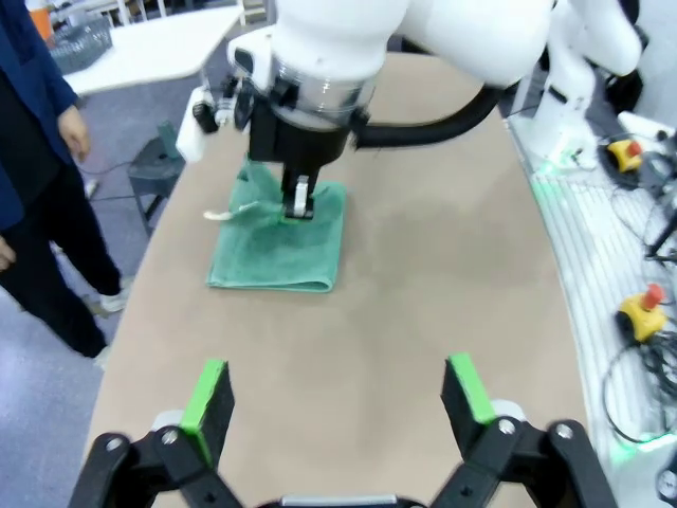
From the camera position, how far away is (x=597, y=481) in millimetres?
66

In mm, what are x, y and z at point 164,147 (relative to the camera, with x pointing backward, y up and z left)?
(-1381, 452, 689)

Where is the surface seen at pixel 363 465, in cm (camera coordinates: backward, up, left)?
(-35.6, -20.9, -2.7)

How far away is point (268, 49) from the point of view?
0.885 ft

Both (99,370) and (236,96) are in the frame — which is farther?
(99,370)

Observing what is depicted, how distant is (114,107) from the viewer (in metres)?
2.445

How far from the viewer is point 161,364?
16.56 inches

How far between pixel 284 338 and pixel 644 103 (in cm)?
316.9

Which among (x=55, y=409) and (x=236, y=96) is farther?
(x=55, y=409)

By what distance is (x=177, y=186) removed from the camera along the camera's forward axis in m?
0.601

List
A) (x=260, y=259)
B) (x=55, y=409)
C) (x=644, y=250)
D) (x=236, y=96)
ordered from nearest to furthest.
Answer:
(x=236, y=96) → (x=260, y=259) → (x=644, y=250) → (x=55, y=409)

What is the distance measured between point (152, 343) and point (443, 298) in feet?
1.216

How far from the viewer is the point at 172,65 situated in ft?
2.997

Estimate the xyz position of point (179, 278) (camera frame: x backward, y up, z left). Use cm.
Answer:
(-49.2, -2.4, 21.5)

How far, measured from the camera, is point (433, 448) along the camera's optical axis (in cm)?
36.3

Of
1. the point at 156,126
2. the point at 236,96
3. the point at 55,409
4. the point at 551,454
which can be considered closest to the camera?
the point at 551,454

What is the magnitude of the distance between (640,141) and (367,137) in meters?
1.086

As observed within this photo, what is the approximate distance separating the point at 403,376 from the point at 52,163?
92.3 cm

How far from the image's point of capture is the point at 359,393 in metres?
0.402

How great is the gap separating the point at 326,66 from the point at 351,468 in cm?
36.3

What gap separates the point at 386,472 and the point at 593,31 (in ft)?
2.660

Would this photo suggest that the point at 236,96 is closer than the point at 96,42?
Yes

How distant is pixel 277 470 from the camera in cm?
35.3
